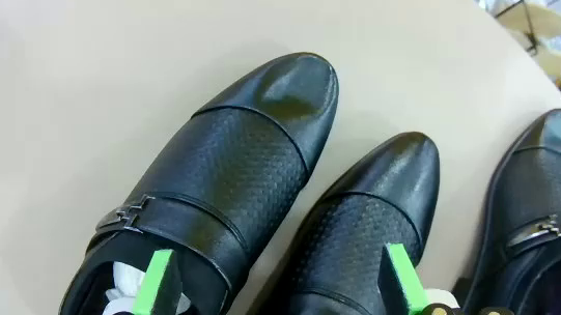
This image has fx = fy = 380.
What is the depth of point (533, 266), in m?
0.216
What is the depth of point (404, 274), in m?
0.110
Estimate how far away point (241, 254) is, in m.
0.187
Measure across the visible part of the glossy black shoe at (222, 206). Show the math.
True span ≈ 8.1 cm
Endpoints: (153, 163), (271, 236)
Apparent span = √((271 − 153)² + (236 − 163)²) = 139 px
